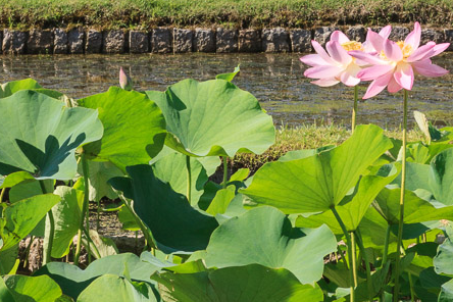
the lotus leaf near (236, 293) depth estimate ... 3.29 metres
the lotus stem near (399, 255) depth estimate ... 3.58 metres
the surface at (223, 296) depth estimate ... 3.29 metres
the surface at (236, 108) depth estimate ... 3.72 metres
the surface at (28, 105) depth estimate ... 3.68 metres
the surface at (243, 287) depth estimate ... 3.28 metres
